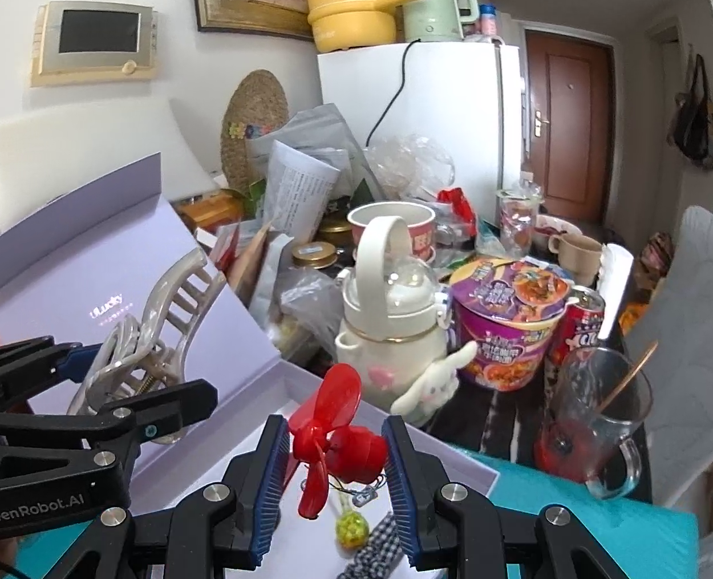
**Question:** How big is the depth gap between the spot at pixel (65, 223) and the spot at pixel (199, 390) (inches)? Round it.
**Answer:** 4 in

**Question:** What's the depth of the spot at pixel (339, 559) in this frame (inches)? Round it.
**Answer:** 8 in

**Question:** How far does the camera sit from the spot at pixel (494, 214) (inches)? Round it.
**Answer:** 32 in

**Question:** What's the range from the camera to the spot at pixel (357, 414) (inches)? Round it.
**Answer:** 11 in

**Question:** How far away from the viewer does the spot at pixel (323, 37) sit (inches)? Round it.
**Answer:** 29 in

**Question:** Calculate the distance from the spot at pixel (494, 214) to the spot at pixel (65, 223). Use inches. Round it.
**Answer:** 34 in

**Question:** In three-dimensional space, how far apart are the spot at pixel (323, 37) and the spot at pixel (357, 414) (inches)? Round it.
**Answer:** 35 in

